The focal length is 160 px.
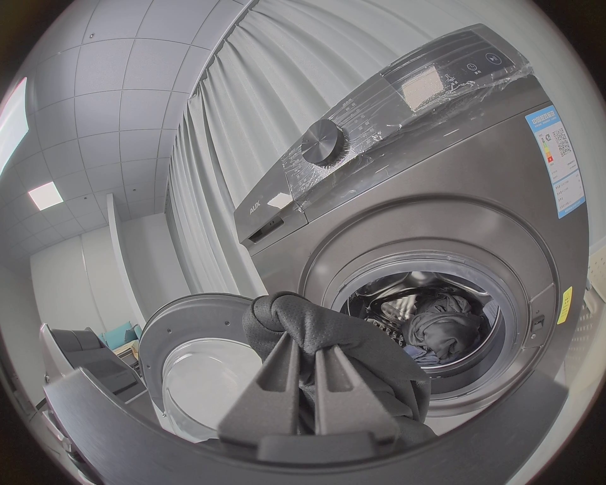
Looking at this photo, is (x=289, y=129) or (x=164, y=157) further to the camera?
(x=164, y=157)

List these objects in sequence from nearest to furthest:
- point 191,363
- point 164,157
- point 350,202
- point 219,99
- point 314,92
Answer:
point 350,202, point 191,363, point 314,92, point 219,99, point 164,157

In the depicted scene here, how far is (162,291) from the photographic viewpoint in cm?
285.3

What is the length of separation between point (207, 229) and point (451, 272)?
1.514 m

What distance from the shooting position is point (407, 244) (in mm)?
180

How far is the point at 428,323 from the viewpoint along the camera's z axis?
0.311 metres

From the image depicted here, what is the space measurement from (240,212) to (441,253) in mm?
378

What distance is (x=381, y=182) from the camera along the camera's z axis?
167 millimetres

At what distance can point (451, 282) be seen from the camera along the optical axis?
0.354 meters

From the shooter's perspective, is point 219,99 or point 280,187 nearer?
point 280,187

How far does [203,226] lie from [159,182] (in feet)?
7.437

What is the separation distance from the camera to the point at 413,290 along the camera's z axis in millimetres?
442

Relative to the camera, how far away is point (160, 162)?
1.927 m

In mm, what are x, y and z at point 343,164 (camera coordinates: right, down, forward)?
(48, -91, 180)

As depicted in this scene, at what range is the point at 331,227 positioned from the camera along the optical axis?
0.226 meters

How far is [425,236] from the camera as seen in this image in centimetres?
16.3

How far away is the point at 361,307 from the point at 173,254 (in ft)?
13.759

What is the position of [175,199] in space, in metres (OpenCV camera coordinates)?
(-1.734, -0.585, 1.831)

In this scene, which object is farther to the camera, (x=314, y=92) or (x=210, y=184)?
(x=210, y=184)

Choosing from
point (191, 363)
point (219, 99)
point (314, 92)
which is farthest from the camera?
point (219, 99)

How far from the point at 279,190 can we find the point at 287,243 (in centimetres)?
9.2

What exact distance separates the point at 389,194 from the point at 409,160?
4.2 centimetres

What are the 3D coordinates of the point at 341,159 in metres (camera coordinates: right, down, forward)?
(0.045, -0.098, 0.180)
